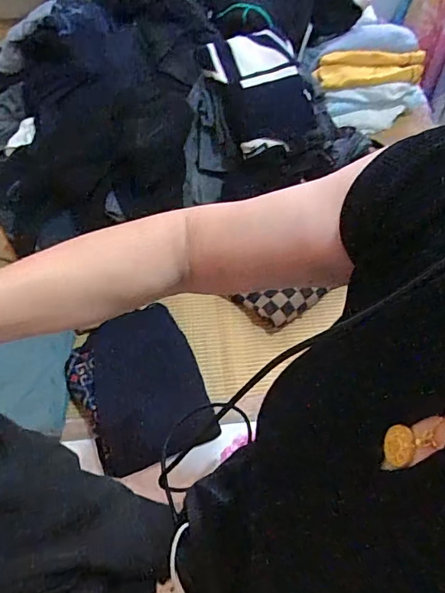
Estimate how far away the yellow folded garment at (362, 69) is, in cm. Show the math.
Endpoints: (313, 72), (425, 65)
True size ≈ 30.0 cm
Apparent size = sqrt((425 - 313)^2 + (72 - 65)^2) = 112 px
Focal length ≈ 470 px
Distance from the camera = focal length * true size / apparent size = 470 * 30.0 / 112 = 125.9 cm
